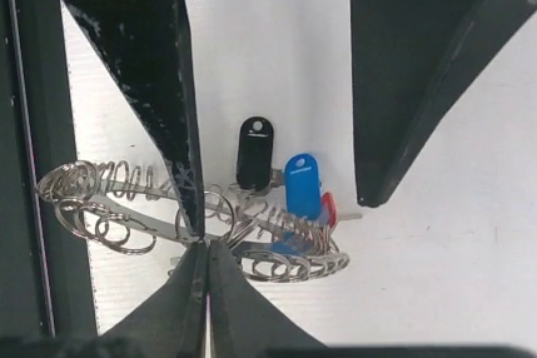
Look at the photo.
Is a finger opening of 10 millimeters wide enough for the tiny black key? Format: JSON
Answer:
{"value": false}
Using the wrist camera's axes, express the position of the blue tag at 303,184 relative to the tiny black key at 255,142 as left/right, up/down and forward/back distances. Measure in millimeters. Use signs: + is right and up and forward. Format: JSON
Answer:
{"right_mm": 30, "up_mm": -27, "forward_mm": -4}
